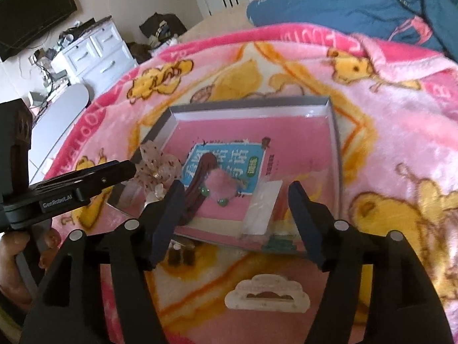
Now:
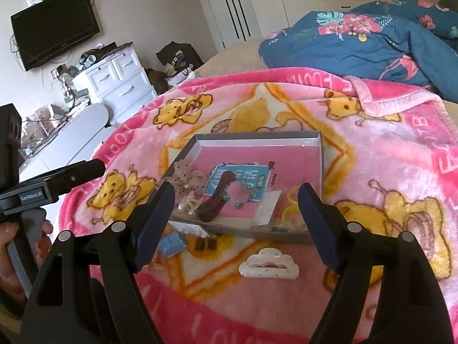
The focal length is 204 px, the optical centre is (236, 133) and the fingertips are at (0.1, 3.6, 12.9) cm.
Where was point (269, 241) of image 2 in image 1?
[267, 256]
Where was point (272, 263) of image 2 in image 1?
[271, 292]
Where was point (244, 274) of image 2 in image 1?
[233, 308]
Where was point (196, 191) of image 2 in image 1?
[166, 182]
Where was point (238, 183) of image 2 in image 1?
[221, 171]
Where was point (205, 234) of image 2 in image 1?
[179, 244]
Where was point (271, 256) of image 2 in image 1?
[270, 284]
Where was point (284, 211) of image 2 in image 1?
[287, 210]
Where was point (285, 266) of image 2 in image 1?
[290, 298]
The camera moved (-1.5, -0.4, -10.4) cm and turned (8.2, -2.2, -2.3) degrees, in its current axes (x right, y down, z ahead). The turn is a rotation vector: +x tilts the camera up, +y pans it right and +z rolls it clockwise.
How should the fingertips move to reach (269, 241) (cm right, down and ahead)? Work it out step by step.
In image 1: (267, 256)
Lens distortion: large, but it has little effect on this depth
Corrected for the turn = (267, 256) rotated by (-8.2, 2.2, 2.3) degrees = (273, 302)
Disparity in y = 302 - 241 = 61 px
Pixels from centre = 302 - 133 = 169 px
Depth = (focal length * move down - pixels from centre * move ahead) / disparity = (204 * (-0.4) - 169 * (-10.4)) / 61 = (-81.6 - (-1757.6)) / 61 = 1676 / 61 = 27.5 cm
Right of the camera ≈ 5.0 cm
Down from the camera ≈ 16.3 cm
From the fingertips = (right, down, depth) - fingertips = (5.0, 16.3, 27.5) - (0.1, 3.6, 12.9) = (4.9, 12.7, 14.6) cm
Would the fingertips close on that exact spot? no
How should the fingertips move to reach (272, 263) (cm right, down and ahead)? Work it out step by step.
In image 1: (271, 292)
Lens distortion: too large to triangulate
Depth by eye ≈ 22.1 cm
Right of the camera ≈ 4.6 cm
Down from the camera ≈ 16.6 cm
From the fingertips = (right, down, depth) - fingertips = (4.6, 16.6, 22.1) - (0.1, 3.6, 12.9) = (4.5, 13.0, 9.2) cm
Would the fingertips close on that exact spot? no
